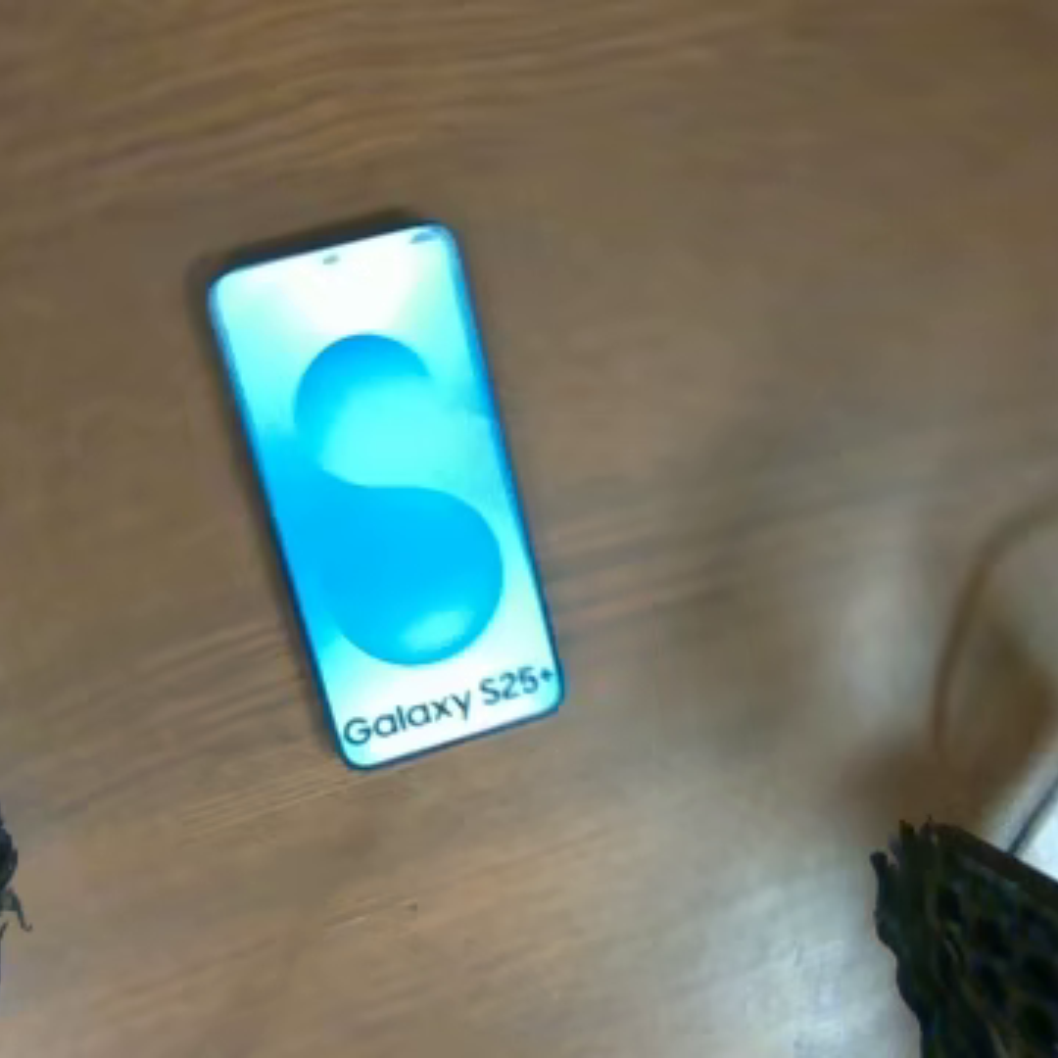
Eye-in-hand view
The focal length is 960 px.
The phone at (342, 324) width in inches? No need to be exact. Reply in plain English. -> Probably around 3 inches.
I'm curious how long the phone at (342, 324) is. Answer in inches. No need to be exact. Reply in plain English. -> I'd put the phone at (342, 324) at 6 inches.
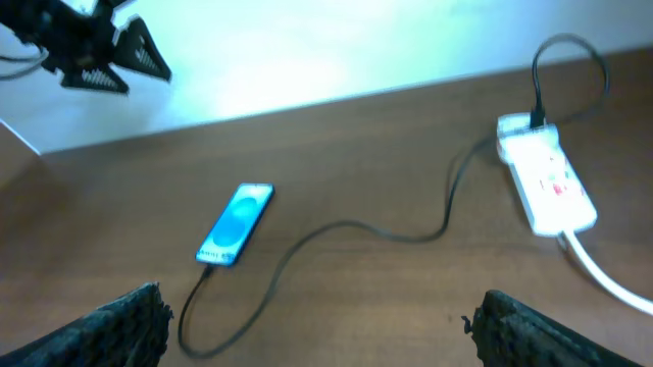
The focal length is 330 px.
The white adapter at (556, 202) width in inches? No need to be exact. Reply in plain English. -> Probably around 3 inches.
